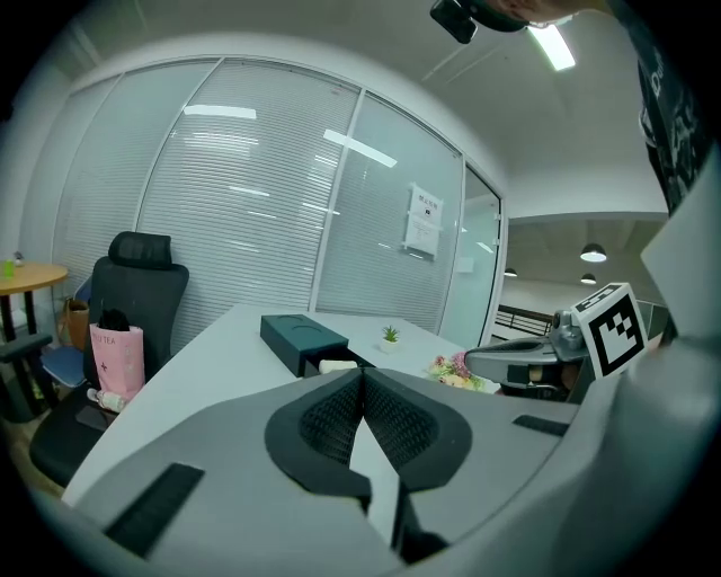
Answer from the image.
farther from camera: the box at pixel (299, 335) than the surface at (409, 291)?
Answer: no
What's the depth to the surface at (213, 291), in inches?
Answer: ~28.5 inches
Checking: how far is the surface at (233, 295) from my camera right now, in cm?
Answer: ~77.1 centimetres
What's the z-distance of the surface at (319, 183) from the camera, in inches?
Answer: ~34.5 inches
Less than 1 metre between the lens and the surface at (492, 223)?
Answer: no
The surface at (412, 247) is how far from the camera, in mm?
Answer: ~1191 millimetres
